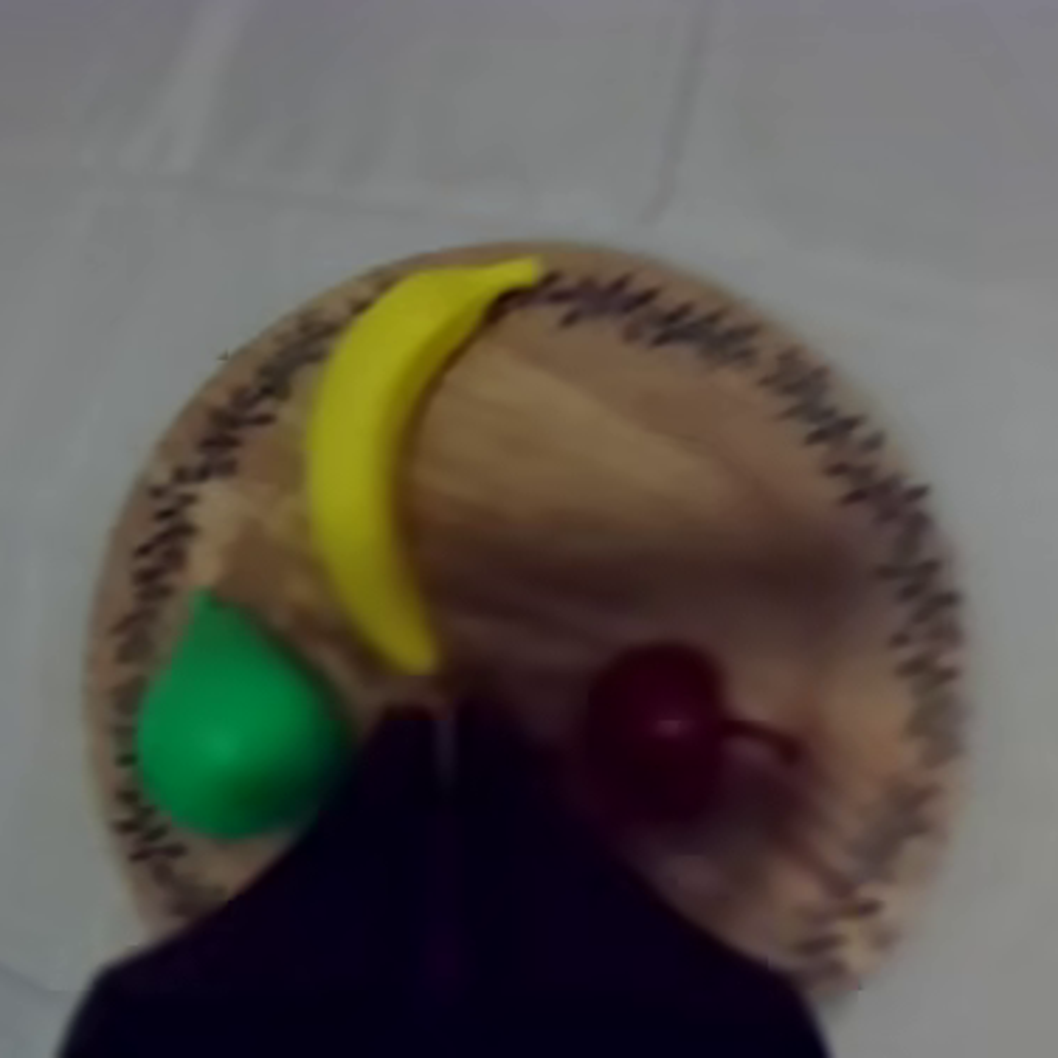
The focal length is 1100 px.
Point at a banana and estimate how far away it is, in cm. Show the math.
Pixel: (417, 324)
Endpoints: (352, 621), (446, 268)
Apparent size = √((446 - 352)² + (621 - 268)²) = 365 px
Real size ≈ 12.6 cm
Distance from the camera = focal length × real size / apparent size = 1100 × 12.6 / 365 = 38.0 cm
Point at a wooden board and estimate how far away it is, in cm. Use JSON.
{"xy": [659, 491], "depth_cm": 37.0}
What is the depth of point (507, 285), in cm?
37.9
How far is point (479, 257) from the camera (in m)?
0.395
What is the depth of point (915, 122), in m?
0.388
